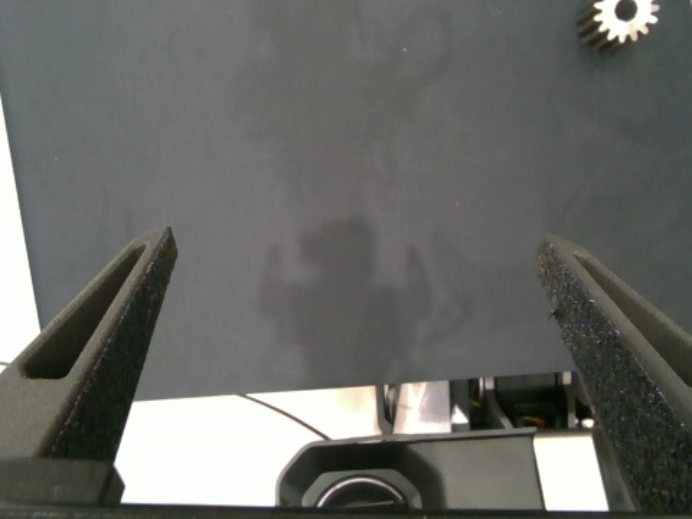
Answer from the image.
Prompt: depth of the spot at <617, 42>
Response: roughly 335mm

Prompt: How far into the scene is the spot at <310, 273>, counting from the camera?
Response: roughly 371mm

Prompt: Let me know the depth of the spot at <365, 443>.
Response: roughly 420mm

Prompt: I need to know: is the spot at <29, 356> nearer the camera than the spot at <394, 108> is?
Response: yes

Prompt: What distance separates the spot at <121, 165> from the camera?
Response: roughly 358mm

